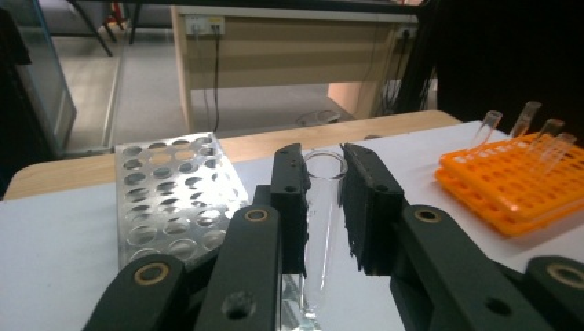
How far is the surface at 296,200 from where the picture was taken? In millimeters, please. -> Maybe 82 mm.
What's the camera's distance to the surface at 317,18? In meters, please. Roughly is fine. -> Approximately 1.46 m.
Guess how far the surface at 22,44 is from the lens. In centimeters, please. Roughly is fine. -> Somewhere near 108 cm.
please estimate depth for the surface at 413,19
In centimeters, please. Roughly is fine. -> Maybe 161 cm.
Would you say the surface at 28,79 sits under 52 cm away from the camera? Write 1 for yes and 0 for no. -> 0
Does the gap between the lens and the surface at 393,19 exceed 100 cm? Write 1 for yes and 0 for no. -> 1
